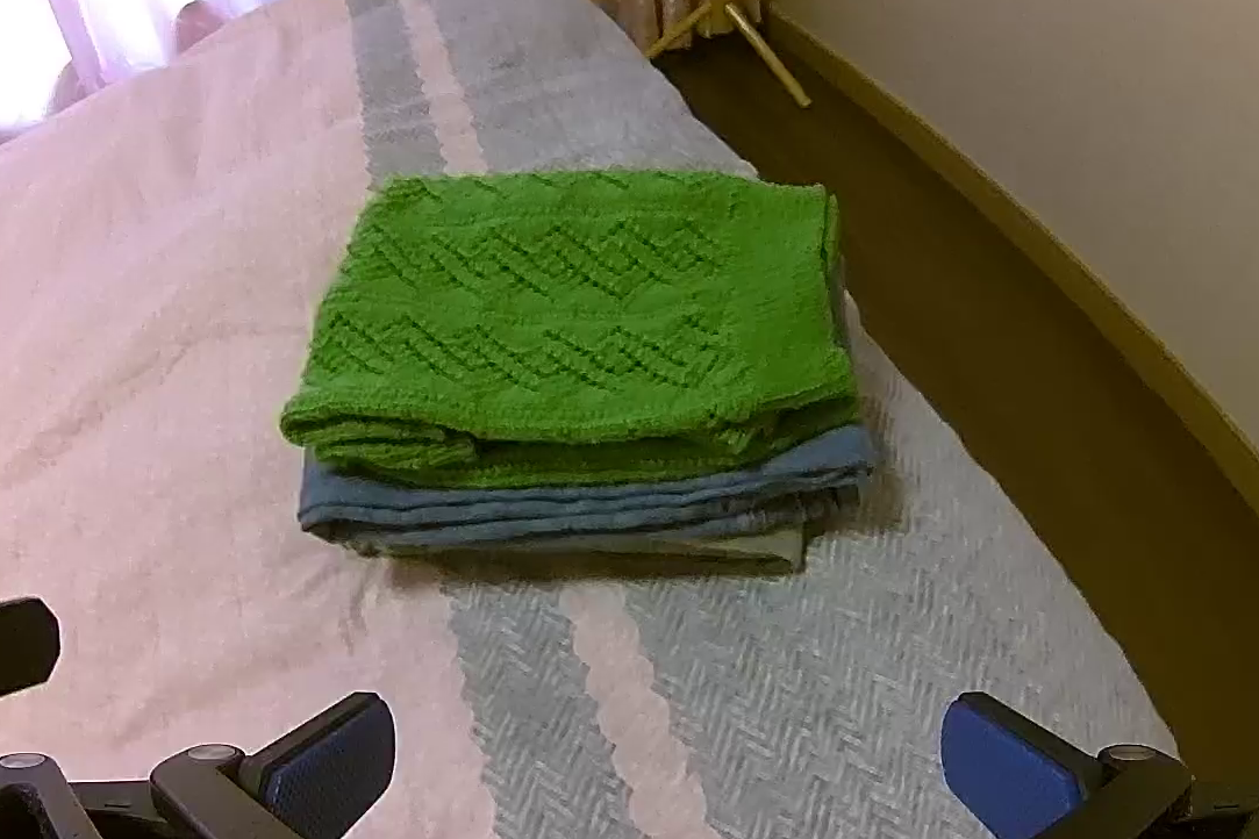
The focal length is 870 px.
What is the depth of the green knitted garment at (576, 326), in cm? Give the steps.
Physical span ≈ 27.0 cm
Edge pixels: (312, 336), (832, 318)
Span in the image = sqrt((832 - 312)^2 + (336 - 318)^2) = 520 px
Depth = focal length * physical span / span in the image = 870 * 27.0 / 520 = 45.2 cm
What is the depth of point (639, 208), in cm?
47.4
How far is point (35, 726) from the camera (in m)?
0.465
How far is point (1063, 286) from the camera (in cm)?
138.4
